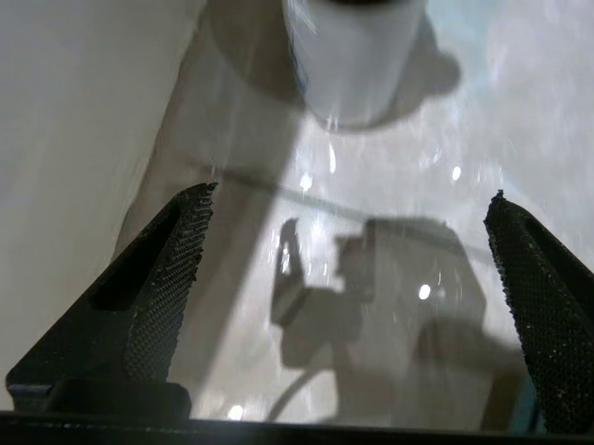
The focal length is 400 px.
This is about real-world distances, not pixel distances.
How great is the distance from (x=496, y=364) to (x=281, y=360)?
0.426 ft

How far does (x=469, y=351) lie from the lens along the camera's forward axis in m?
0.233

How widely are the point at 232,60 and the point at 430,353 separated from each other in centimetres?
22.0

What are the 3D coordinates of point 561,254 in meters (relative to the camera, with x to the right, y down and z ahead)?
(0.063, 0.008, 0.091)

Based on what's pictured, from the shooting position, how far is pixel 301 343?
0.243m

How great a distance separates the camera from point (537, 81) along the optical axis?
0.764ft

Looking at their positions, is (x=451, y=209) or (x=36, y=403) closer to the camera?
(x=36, y=403)

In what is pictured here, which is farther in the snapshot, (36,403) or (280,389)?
(280,389)

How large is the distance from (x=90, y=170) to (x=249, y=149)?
3.72 inches

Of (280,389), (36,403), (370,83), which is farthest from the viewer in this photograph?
(280,389)

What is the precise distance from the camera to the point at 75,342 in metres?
0.070

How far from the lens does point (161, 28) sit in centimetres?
25.6

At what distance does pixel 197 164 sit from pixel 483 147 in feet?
0.580

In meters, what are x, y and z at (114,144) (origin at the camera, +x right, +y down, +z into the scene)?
(-0.113, -0.049, 0.247)

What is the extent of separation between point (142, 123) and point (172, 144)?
0.083 ft

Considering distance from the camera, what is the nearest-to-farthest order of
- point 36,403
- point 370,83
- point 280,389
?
point 36,403
point 370,83
point 280,389

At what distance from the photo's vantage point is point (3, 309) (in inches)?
8.31

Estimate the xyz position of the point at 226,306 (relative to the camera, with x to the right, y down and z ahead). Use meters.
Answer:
(-0.044, 0.052, 0.247)

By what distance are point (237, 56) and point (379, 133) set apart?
0.103 m

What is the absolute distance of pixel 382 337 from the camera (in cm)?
23.9

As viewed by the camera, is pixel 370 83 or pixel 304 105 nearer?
pixel 370 83

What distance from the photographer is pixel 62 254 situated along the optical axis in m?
0.237

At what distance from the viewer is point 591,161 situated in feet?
0.747
